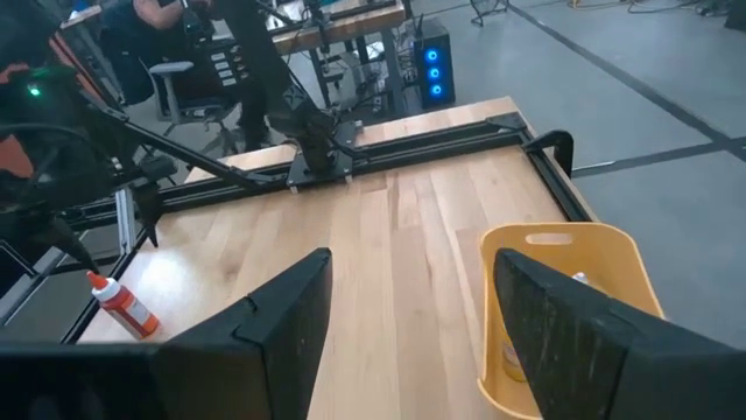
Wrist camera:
[request] Say the depth of the bottle at column 120, row 303. Tell me briefly.
[reply] Maybe 19.1 inches.
[request] From where this photo was taken, how far away is the workstation at column 408, row 186? Answer in a sentence.
[reply] Its depth is about 26.1 inches.
[request] longest dimension the bottle at column 120, row 303
Tell me briefly.
[reply] Looks like 4.5 inches.
